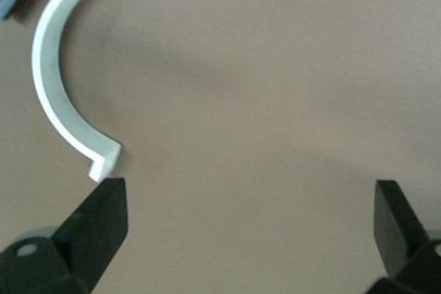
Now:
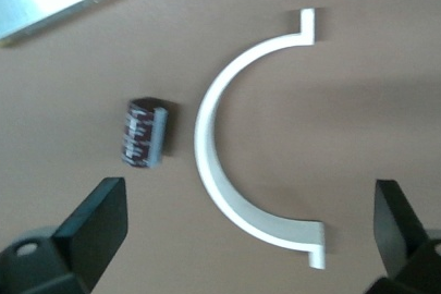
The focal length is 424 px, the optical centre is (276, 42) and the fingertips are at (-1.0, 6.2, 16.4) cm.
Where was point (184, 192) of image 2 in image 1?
[13, 59]
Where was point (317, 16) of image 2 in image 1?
out of view
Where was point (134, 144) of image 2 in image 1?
out of view
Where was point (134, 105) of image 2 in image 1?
out of view
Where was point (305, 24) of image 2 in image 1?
out of view
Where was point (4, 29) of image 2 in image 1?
out of view
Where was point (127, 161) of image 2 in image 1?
out of view
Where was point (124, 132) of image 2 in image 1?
out of view
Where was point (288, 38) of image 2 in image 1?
out of view
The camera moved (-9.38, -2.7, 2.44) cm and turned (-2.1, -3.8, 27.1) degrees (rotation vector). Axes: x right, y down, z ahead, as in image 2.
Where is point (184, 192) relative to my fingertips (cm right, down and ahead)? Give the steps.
Match in image 1: (13, 59)
Lens distortion: small
Without the rotation = (13, 59) rotated by (2.1, 3.8, -27.1) degrees = (82, 150)
Parallax in x = 82 − 184 = -102 px
Pixels from centre = 82 − 276 = -194 px
Depth = (focal length × move right − pixels from centre × move ahead) / parallax = (424 × (-9.38) − (-194) × 2.44) / (-102) = (-3977.12 − (-473.36)) / (-102) = -3503.76 / (-102) = 34.4 cm
Right of the camera = (x − centre x) × depth / focal length = (184 − 276) × 34.4 / 424 = -7.5 cm
Down from the camera = (y − centre y) × depth / focal length = (192 − 42) × 34.4 / 424 = 12.2 cm
Offset = (right, down, depth) − fingertips = (-7.5, 12.2, 34.4) − (-1.0, 6.2, 16.4) = (-6.5, 6.0, 18.0) cm
Between the fingers? no
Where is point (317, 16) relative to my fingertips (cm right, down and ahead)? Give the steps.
Match in image 1: out of view, so can't triangulate
Depth ≈ 31.6 cm
Right of the camera = (x − centre x) × depth / focal length = (317 − 276) × 31.6 / 424 = 3.1 cm
Down from the camera = (y − centre y) × depth / focal length = (16 − 42) × 31.6 / 424 = -1.9 cm
Offset = (right, down, depth) − fingertips = (3.1, -1.9, 31.6) − (-1.0, 6.2, 16.4) = (4.1, -8.1, 15.2) cm
Between the fingers? no
